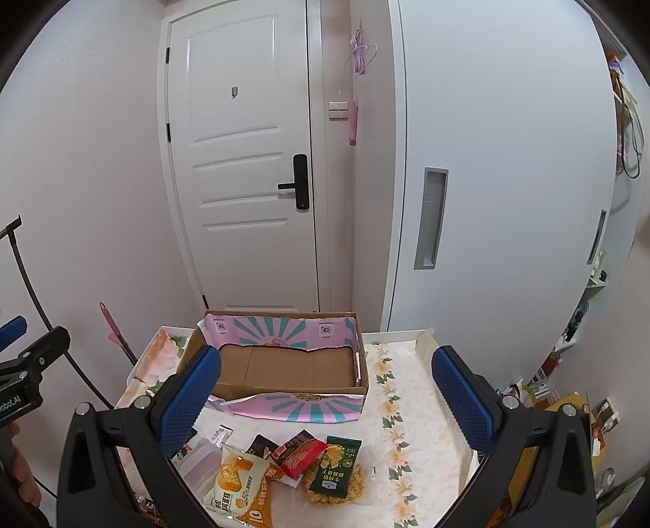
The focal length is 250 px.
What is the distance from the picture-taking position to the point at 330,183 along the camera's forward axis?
112.4cm

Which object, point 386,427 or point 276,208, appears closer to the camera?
point 386,427

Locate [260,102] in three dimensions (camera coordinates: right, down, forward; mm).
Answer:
(-297, -803, 918)

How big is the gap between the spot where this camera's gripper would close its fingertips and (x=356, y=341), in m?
0.31

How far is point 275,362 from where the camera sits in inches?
19.01

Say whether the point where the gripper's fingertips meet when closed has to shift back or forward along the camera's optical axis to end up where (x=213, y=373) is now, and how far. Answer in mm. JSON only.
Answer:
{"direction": "back", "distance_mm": 31}

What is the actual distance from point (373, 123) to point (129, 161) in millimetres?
1047

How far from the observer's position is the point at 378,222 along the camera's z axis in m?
0.54

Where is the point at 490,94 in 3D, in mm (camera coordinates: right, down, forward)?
(294, -325, 278)

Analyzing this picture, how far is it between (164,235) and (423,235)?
1.26 metres

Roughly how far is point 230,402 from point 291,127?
109.4cm

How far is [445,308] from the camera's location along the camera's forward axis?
51.9 centimetres

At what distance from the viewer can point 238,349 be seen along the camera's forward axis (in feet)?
1.65

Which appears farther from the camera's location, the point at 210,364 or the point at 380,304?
the point at 380,304

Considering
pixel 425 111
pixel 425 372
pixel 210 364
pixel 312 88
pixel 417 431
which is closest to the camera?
pixel 210 364

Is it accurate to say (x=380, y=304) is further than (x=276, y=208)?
No

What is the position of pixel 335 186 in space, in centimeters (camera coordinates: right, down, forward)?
(5.1, -43.2, 113.1)

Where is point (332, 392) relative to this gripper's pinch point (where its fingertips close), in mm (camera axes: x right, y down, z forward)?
(9, 126, 196)

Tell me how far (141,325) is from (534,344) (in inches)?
64.62

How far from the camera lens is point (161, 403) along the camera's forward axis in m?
0.06

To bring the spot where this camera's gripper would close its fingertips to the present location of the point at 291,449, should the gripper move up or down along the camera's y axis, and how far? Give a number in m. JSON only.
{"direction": "down", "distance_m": 0.226}

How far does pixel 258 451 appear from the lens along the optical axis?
1.031ft

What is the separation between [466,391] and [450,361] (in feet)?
0.06

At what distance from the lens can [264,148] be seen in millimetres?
1035

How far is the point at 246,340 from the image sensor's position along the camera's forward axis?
497 millimetres

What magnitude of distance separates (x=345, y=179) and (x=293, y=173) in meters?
0.24

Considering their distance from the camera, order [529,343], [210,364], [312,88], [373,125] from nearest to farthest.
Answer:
[210,364] < [373,125] < [529,343] < [312,88]
